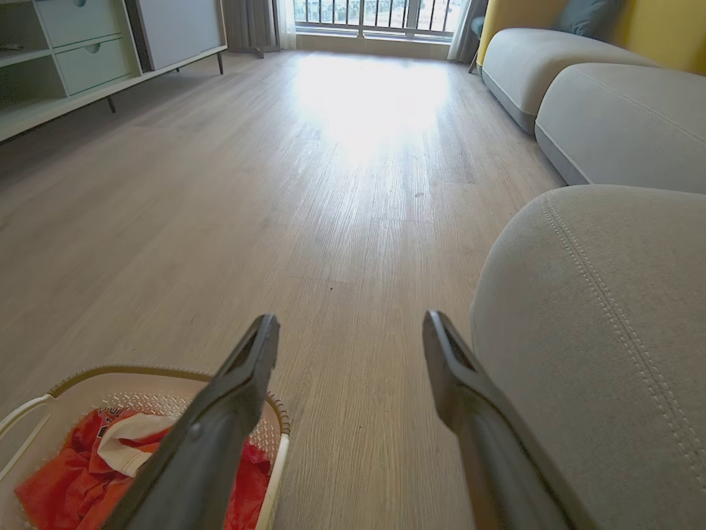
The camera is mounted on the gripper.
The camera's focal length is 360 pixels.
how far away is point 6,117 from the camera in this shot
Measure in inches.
43

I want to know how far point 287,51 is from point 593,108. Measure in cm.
290

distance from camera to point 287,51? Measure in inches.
127

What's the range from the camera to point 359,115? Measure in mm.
1831

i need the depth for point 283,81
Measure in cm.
234

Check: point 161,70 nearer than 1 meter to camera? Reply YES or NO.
NO

